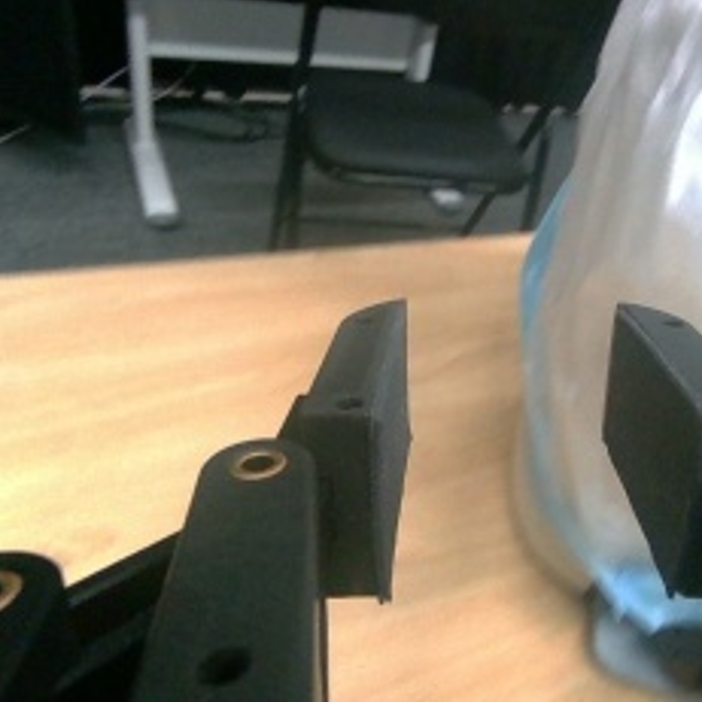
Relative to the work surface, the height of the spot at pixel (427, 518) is 0.000 metres.
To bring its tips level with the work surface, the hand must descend 0.196 metres.
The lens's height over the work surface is 0.269 metres.
